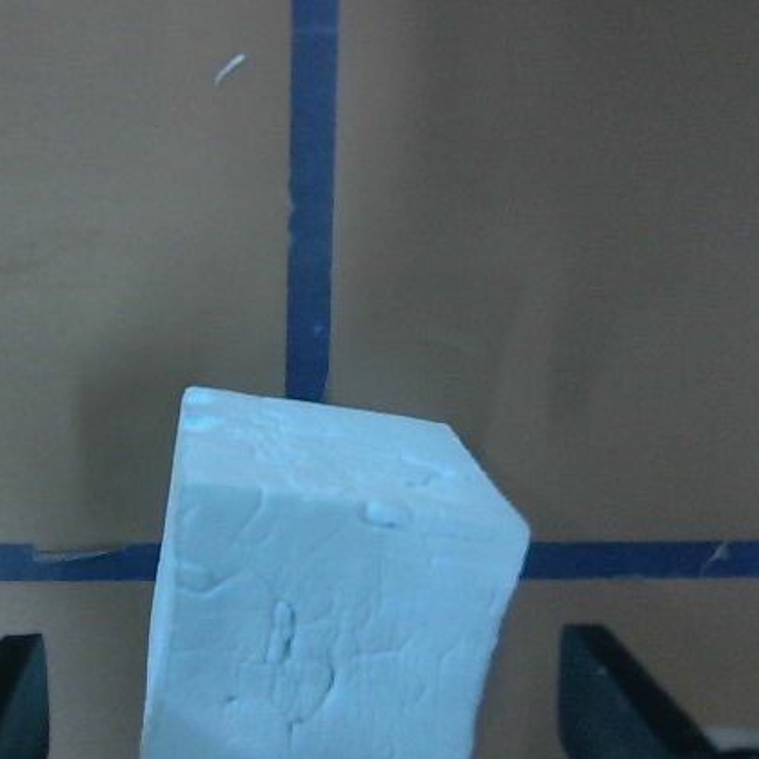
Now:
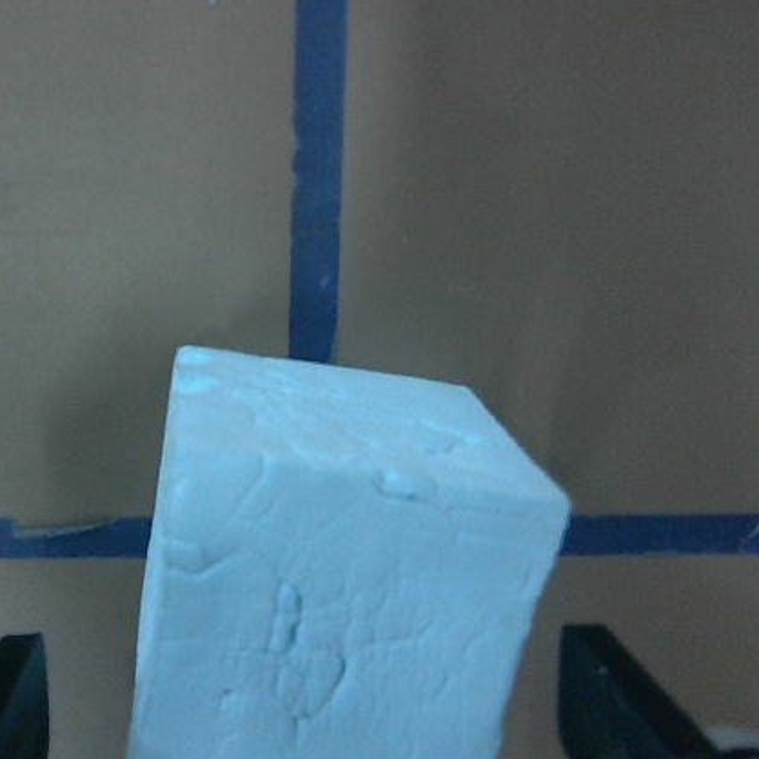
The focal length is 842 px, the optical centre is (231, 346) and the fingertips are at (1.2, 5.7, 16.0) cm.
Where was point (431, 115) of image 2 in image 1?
[413, 182]
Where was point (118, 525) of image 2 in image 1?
[130, 551]
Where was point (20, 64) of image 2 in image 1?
[46, 136]
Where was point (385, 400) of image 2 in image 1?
[371, 437]
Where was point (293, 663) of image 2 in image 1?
[288, 672]
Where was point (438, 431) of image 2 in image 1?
[418, 465]
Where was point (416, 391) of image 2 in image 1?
[400, 428]
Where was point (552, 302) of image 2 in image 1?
[524, 348]
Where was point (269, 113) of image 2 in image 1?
[267, 179]
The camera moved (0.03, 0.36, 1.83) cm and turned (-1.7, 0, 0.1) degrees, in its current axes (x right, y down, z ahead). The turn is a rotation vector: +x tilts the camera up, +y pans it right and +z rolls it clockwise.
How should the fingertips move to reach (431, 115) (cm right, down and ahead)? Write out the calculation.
Same point in image 1: (413, 182)
Lens distortion: small
Without the rotation = (413, 182) rotated by (1.7, 0, -0.1) degrees = (414, 156)
Shift in y = 156 - 115 = 41 px
Pixels from centre = 156 - 346 = -190 px
Depth = (focal length * move down - pixels from centre * move ahead) / shift = (842 * 0.36 - (-190) * 1.83) / 41 = (303.12 - (-347.7)) / 41 = 650.82 / 41 = 15.9 cm
Right of the camera = (x - centre x) * depth / focal length = (431 - 231) * 15.9 / 842 = 3.8 cm
Down from the camera = (y - centre y) * depth / focal length = (115 - 346) * 15.9 / 842 = -4.4 cm
From the fingertips = (right, down, depth) - fingertips = (3.8, -4.4, 15.9) - (1.2, 5.7, 16.0) = (2.6, -10.1, -0.1) cm
Would closing now pinch that exact spot? no
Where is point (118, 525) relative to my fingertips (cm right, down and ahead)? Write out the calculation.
Same point in image 1: (130, 551)
Lens distortion: small, but the parallax is too slight for a reliable depth
Depth by eye ~ 18.6 cm
Right of the camera = (x - centre x) * depth / focal length = (118 - 231) * 18.6 / 842 = -2.5 cm
Down from the camera = (y - centre y) * depth / focal length = (525 - 346) * 18.6 / 842 = 4.0 cm
From the fingertips = (right, down, depth) - fingertips = (-2.5, 4.0, 18.6) - (1.2, 5.7, 16.0) = (-3.7, -1.7, 2.6) cm
Would closing now pinch that exact spot? no
